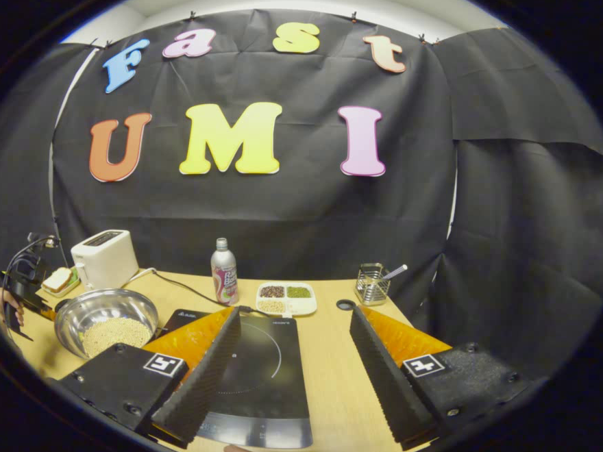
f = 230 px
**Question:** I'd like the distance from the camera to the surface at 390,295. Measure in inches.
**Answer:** 33 inches

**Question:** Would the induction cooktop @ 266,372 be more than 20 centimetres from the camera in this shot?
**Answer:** yes

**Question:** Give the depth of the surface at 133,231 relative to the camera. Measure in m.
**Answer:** 0.70 metres

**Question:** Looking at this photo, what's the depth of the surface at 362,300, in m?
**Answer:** 0.54 metres

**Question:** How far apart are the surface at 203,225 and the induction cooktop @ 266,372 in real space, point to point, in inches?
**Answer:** 24 inches

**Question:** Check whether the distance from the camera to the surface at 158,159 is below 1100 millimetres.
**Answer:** yes

